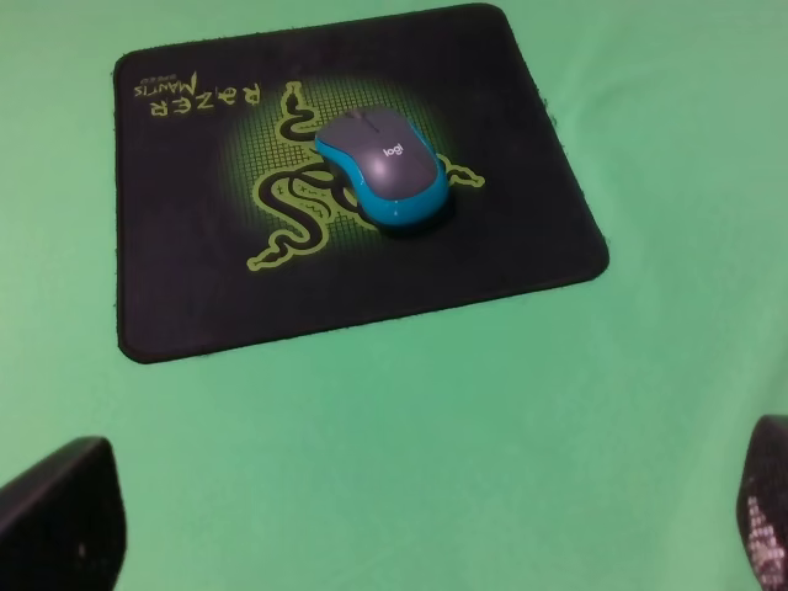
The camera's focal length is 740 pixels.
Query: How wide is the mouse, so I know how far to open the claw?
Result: 2.0 inches
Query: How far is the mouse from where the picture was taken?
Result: 16.4 inches
